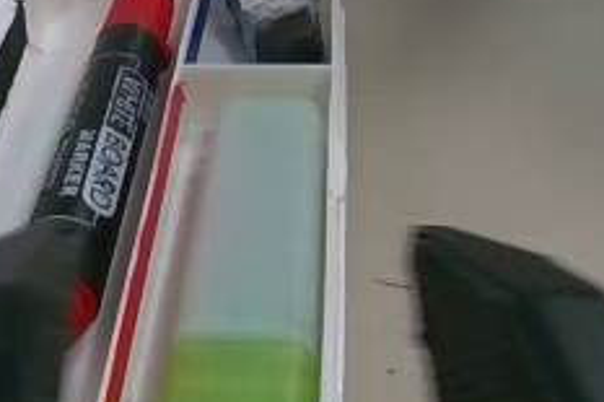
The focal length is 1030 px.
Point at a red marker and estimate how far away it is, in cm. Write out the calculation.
Position in the image: (94, 162)
Edge pixels: (60, 141), (137, 163)
Span in pixels = √((137 − 60)² + (163 − 141)²) = 80 px
True span ≈ 1.7 cm
Distance from the camera = focal length × true span / span in pixels = 1030 × 1.7 / 80 = 21.9 cm
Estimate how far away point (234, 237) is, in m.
0.197
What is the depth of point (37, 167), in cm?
23.7
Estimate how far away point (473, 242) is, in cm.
9.9
